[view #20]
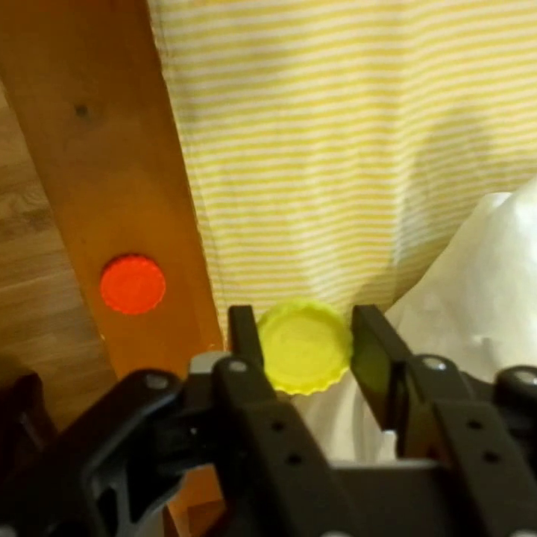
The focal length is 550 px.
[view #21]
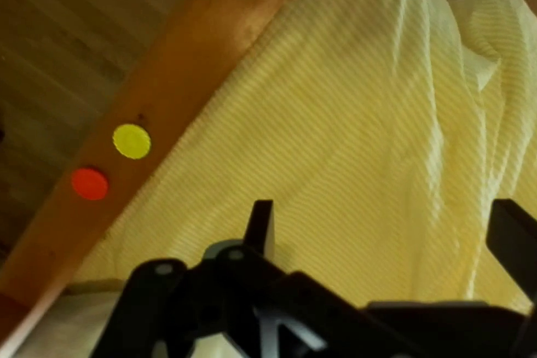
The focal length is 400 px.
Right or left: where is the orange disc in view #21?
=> Left
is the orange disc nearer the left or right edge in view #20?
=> Left
